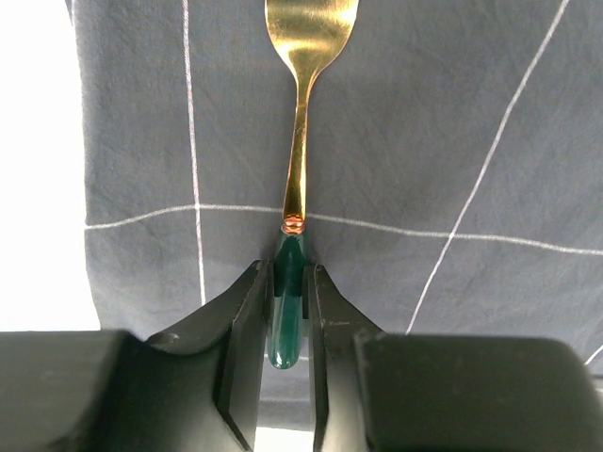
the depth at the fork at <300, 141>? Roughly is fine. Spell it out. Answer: one hundred eighteen millimetres
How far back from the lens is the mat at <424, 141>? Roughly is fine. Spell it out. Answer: one hundred nineteen millimetres
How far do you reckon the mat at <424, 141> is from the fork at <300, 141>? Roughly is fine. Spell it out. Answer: forty millimetres
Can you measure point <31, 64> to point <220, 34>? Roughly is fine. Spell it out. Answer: fifty-nine millimetres
